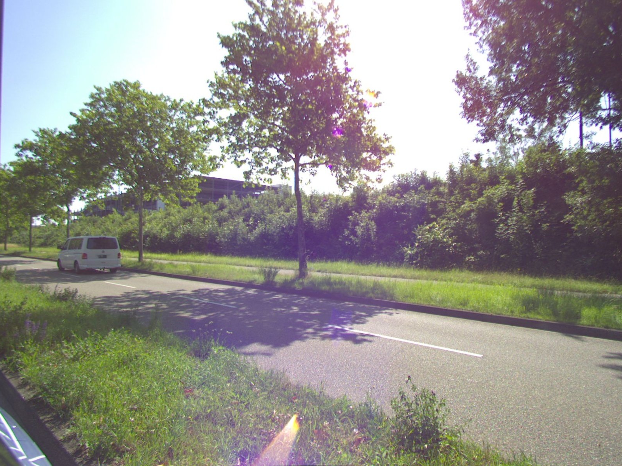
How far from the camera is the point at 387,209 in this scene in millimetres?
27363

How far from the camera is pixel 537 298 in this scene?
32.7ft

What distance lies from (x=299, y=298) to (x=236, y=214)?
112 feet

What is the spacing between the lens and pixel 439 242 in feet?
73.5

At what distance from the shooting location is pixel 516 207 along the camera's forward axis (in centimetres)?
2297

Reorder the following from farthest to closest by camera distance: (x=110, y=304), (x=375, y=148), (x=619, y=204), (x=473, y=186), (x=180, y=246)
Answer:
(x=180, y=246), (x=473, y=186), (x=619, y=204), (x=375, y=148), (x=110, y=304)

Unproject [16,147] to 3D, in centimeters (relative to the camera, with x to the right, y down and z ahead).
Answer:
(-2480, -698, 3282)

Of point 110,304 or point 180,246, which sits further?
point 180,246

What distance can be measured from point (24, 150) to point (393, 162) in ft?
107

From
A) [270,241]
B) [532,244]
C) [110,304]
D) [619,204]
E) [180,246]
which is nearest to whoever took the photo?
[110,304]

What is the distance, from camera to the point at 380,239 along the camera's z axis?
85.6ft

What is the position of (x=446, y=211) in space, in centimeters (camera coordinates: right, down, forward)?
(922, -144, 2633)

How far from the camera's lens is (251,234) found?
111 feet

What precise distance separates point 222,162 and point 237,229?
64.3ft

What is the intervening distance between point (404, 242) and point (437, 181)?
25.3 feet

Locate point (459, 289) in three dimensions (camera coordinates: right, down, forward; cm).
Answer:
(444, 165, 1155)

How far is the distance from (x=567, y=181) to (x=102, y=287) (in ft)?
78.8

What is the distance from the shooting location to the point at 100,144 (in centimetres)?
2231

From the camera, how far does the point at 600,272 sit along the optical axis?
16.7 metres

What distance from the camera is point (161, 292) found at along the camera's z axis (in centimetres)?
1256

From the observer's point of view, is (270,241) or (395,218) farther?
(270,241)

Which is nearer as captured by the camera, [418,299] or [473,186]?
[418,299]

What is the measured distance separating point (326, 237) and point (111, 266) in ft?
50.0
